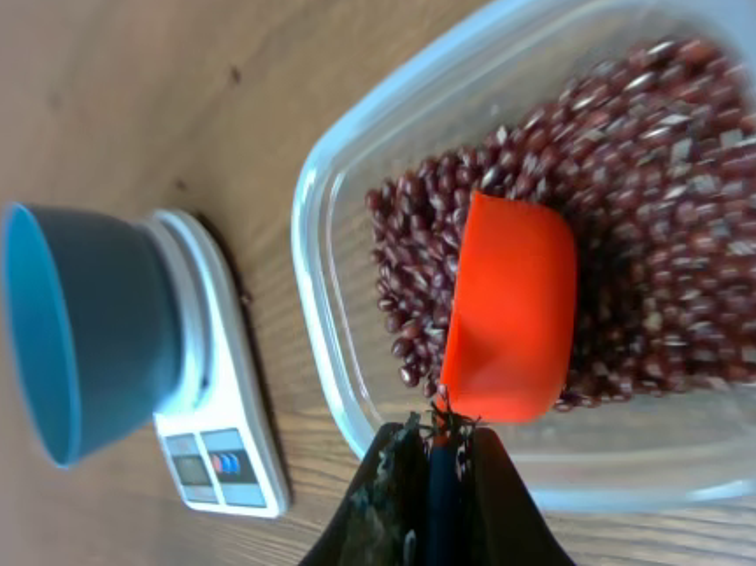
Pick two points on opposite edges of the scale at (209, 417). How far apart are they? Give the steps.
Actual span ≈ 21.5 cm
Edges: (157, 213), (236, 514)
Apparent span = √((236 - 157)² + (514 - 213)²) = 311 px
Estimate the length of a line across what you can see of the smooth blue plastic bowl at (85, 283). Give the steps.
Actual span ≈ 14.1 cm
Edges: (70, 208), (116, 440)
Apparent span = √((116 - 70)² + (440 - 208)²) = 237 px
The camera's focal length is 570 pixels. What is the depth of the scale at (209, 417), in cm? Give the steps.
Depth = focal length · actual span / apparent span = 570 · 21.5 / 311 = 39.4 cm
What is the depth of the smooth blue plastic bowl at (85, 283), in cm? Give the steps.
Depth = focal length · actual span / apparent span = 570 · 14.1 / 237 = 33.9 cm
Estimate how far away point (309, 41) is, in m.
0.301
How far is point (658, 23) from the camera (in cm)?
13.1
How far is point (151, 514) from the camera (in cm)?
55.9
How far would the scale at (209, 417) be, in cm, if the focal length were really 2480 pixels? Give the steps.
Depth = focal length · actual span / apparent span = 2480 · 21.5 / 311 = 171.4 cm
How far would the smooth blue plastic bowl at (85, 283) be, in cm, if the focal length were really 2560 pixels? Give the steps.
Depth = focal length · actual span / apparent span = 2560 · 14.1 / 237 = 152.3 cm
